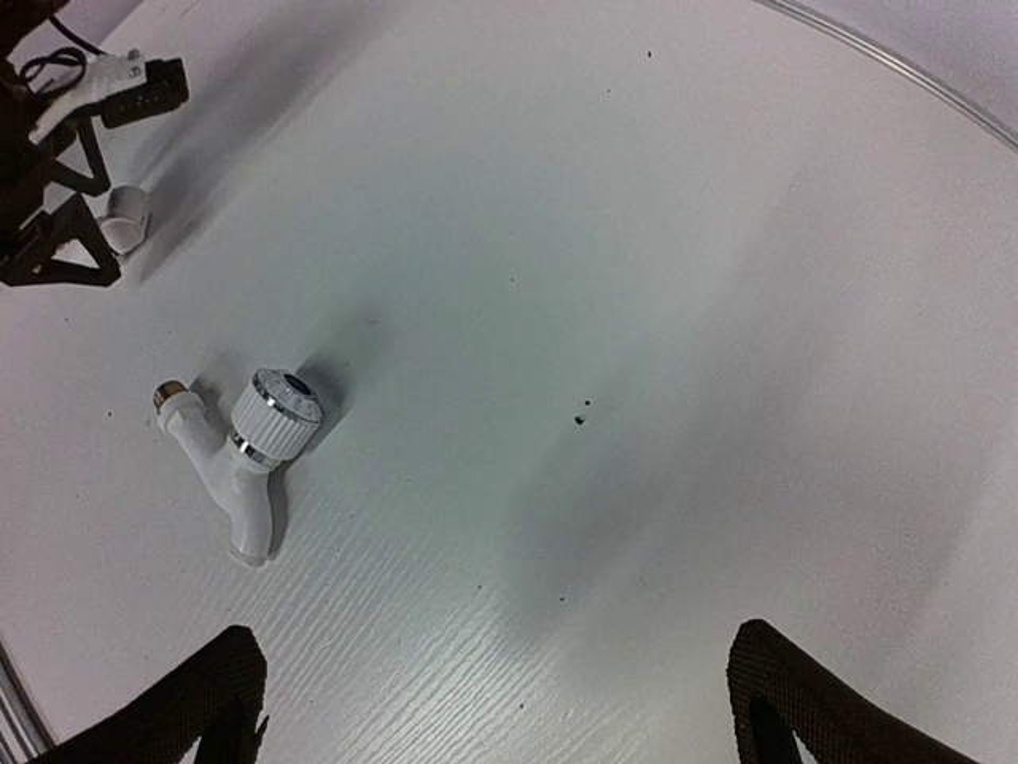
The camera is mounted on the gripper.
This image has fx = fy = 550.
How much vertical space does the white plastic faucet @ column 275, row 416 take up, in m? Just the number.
0.037
